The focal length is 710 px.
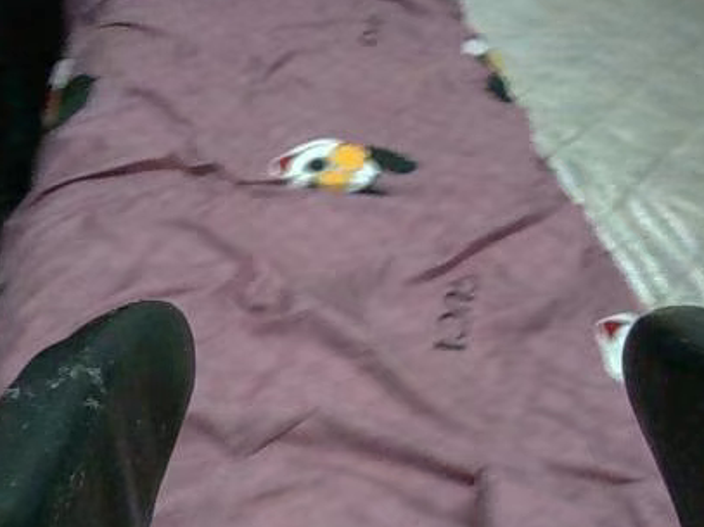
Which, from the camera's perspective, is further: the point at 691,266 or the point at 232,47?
the point at 232,47

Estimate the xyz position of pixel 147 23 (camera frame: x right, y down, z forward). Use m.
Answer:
(-0.232, -0.273, 0.818)

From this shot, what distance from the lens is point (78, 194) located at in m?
0.60

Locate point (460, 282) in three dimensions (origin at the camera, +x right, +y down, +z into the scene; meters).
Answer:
(0.087, 0.016, 0.558)

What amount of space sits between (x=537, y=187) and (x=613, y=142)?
0.673ft

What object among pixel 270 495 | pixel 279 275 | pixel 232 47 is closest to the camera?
pixel 270 495

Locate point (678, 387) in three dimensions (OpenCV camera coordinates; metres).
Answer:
(0.040, 0.015, 0.084)

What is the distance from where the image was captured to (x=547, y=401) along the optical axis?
1.561 feet

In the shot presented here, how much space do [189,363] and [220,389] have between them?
0.35 meters

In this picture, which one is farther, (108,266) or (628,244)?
(628,244)

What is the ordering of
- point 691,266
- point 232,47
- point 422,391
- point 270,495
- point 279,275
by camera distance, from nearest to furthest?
1. point 270,495
2. point 422,391
3. point 279,275
4. point 691,266
5. point 232,47

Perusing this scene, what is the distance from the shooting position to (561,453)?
44.1 cm

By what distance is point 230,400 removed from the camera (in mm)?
439

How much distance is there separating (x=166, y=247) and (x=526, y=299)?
0.28m

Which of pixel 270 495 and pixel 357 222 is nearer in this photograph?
pixel 270 495

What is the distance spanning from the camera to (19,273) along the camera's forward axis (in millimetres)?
539

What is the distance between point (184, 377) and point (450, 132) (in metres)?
0.67

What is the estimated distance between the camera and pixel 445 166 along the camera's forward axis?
68.7 cm

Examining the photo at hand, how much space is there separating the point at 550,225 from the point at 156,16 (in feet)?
1.71

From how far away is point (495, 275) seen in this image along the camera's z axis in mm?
568

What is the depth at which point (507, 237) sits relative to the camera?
1.984 ft

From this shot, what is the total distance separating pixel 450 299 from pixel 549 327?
0.256 feet

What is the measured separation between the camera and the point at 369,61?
2.700 ft
